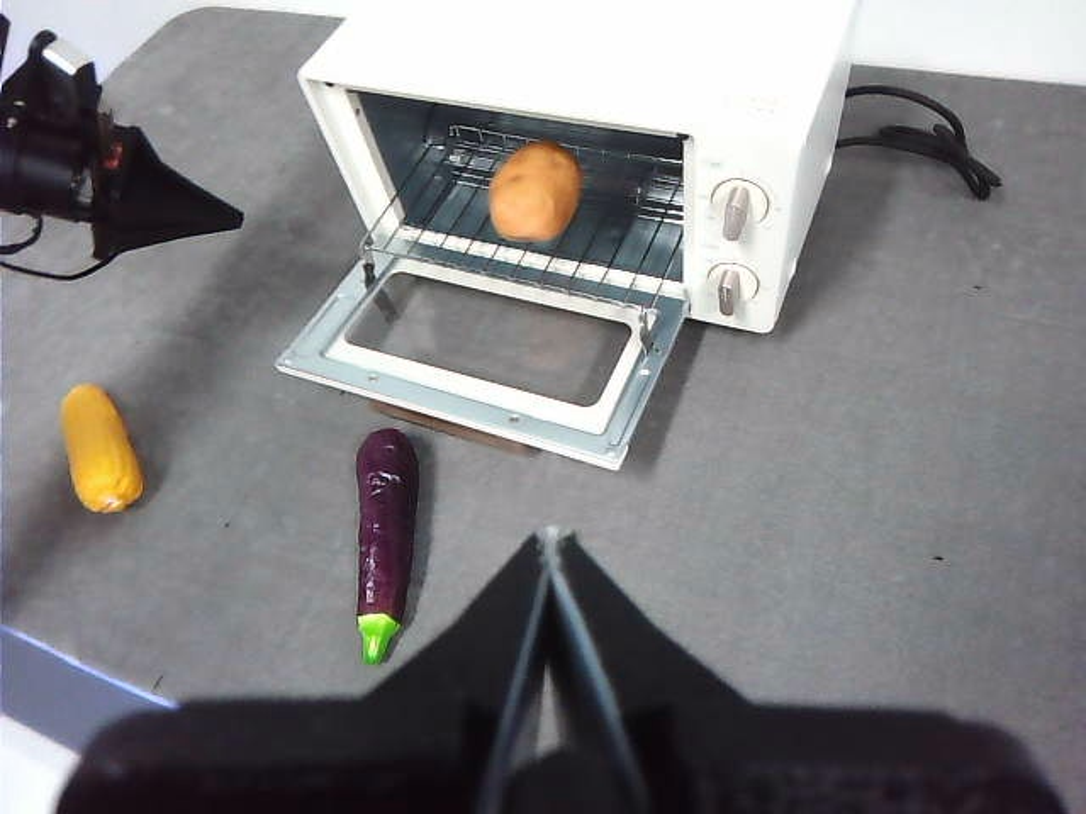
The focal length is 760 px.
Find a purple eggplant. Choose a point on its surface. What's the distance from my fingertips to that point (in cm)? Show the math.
Where the fingertips would meet: pixel (555, 552), depth: about 13.4 cm
Purple eggplant: pixel (386, 509), depth: about 53.8 cm
Ahead = object depth - fingertip depth = 53.8 - 13.4 = 40.4 cm
Right of the fingertips: about -12.0 cm
Down from the fingertips: about 4.8 cm
Distance = sqrt(ahead^2 + right^2 + down^2) = sqrt(40.4^2 + (-12.0)^2 + 4.8^2) = 42.4 cm
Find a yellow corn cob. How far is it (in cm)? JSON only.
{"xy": [97, 448], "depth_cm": 59.5}
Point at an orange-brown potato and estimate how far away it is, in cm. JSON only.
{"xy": [533, 190], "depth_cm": 55.6}
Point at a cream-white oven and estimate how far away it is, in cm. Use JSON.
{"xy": [747, 66], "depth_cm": 49.2}
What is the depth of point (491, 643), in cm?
9.1
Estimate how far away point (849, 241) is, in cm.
66.8
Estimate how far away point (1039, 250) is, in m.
0.635
